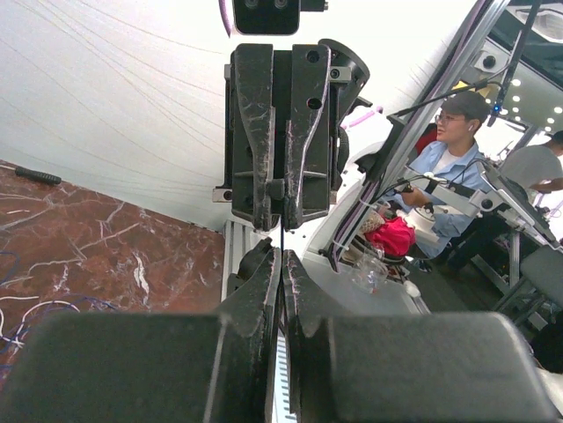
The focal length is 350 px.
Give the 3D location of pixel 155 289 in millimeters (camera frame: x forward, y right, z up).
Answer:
(557, -207, -124)

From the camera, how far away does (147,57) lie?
2.151ft

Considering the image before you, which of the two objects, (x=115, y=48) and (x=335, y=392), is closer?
(x=335, y=392)

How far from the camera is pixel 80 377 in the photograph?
0.031 meters

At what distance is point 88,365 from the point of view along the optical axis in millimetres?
31

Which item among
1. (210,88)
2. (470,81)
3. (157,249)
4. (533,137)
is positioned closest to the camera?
(157,249)

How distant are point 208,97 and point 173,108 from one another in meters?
0.075

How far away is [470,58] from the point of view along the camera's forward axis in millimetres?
703

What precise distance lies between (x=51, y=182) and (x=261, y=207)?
65.6cm

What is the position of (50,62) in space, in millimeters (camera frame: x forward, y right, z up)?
(641, -437, 283)

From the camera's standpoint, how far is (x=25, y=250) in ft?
1.659

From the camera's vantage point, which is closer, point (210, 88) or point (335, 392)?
point (335, 392)

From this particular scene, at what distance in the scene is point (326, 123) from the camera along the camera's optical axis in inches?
8.06

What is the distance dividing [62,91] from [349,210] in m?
0.669

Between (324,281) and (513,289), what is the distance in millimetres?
2895

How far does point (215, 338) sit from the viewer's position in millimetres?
33

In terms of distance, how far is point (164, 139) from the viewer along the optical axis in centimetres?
73.6
